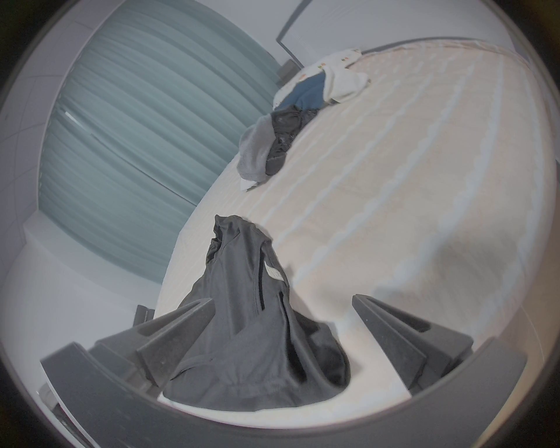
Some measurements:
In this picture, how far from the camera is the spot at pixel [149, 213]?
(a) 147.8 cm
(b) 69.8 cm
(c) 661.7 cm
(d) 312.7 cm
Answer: a
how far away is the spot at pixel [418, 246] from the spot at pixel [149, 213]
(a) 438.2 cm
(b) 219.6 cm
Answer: b
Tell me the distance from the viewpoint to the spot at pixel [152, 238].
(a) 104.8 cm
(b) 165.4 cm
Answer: b
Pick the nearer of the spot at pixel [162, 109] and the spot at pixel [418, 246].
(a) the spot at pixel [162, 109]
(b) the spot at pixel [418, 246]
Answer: b
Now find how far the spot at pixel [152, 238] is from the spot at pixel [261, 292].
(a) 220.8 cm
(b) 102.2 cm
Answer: a
